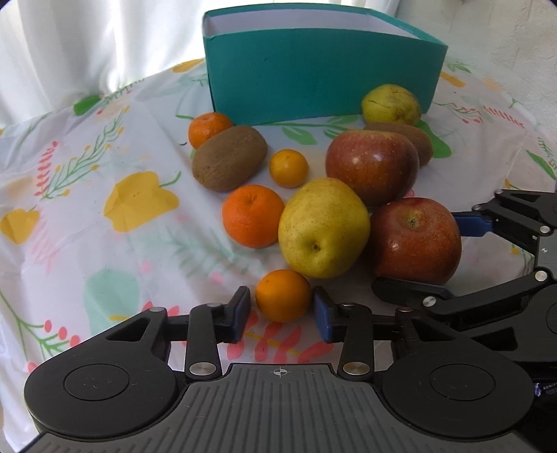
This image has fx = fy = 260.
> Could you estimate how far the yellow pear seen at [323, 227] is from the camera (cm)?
12.9
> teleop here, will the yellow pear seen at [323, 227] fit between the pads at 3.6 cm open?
nope
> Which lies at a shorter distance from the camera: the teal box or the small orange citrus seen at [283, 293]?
small orange citrus
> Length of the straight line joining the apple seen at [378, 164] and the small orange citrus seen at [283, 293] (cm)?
9.7
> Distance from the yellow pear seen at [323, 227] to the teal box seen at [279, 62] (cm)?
17.6
